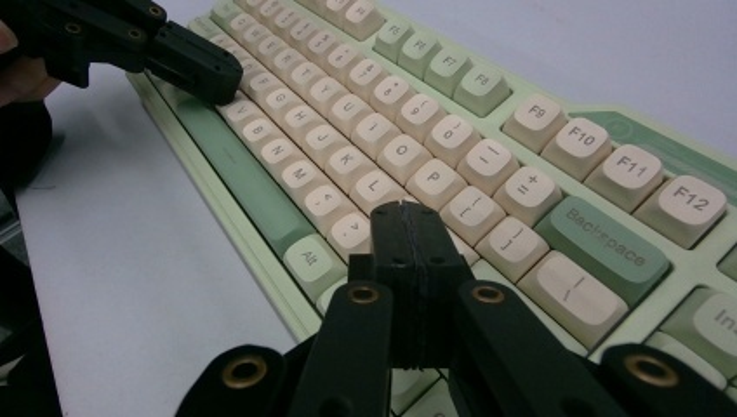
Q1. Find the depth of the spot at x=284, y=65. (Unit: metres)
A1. 0.202 m

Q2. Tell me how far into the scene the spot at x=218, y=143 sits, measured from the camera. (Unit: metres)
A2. 0.182 m

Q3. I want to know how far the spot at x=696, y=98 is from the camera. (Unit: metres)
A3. 0.178 m

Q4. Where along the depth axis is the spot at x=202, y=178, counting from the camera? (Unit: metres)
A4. 0.181 m

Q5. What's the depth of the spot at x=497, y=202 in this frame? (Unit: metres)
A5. 0.136 m

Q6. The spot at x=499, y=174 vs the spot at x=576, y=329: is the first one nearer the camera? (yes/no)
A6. no

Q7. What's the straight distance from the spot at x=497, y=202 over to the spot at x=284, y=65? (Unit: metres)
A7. 0.135 m

